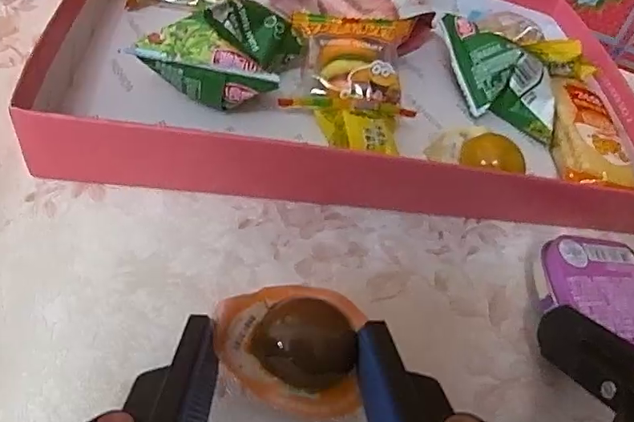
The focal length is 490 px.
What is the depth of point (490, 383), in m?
0.14
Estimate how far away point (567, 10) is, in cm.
26.0
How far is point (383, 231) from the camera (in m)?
0.17
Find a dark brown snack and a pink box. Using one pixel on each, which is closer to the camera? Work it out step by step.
Dark brown snack: pixel (304, 339), depth ~ 11.3 cm
Pink box: pixel (64, 145), depth ~ 14.3 cm
Depths: 11.3 < 14.3
Closer to the camera: dark brown snack
